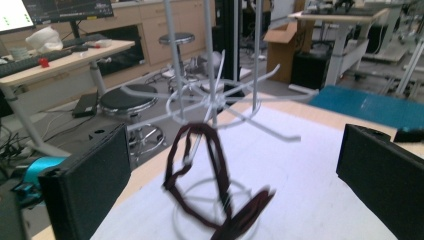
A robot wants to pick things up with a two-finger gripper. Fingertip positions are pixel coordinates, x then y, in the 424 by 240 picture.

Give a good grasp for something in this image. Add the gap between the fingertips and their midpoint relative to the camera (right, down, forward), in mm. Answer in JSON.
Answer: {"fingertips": [[257, 138], [273, 129]], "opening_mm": 56, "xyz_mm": [129, 34, 508]}

